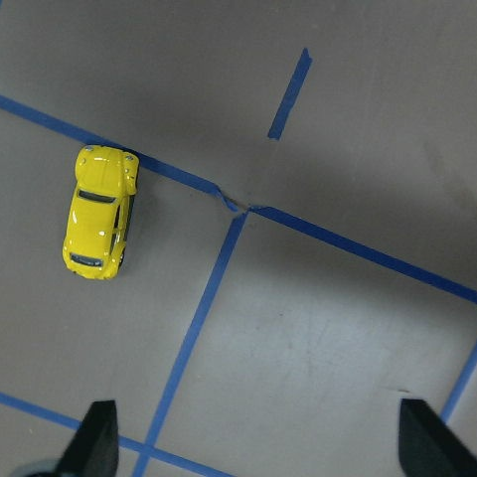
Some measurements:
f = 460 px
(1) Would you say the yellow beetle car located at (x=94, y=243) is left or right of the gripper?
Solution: left
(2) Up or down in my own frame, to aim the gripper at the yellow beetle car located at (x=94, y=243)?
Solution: up
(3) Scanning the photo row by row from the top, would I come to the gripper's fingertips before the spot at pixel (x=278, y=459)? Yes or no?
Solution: yes
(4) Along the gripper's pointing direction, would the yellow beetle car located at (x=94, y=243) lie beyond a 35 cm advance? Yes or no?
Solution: no
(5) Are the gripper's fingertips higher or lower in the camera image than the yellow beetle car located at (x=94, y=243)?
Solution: lower
